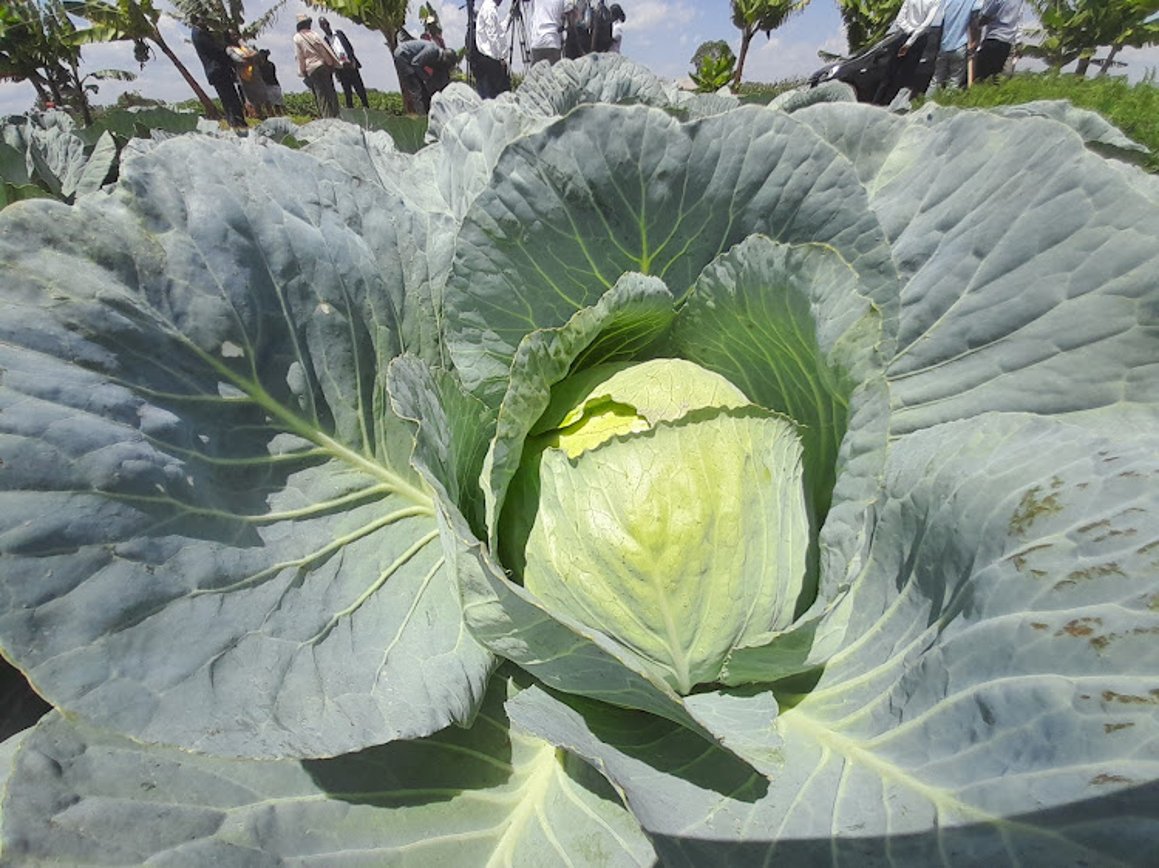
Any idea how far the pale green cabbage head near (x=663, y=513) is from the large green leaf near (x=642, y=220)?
220 mm
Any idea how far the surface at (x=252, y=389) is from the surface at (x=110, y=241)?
112 mm
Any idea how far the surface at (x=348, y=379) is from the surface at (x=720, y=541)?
270 mm
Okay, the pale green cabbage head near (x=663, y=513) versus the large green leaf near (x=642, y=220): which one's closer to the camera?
The pale green cabbage head
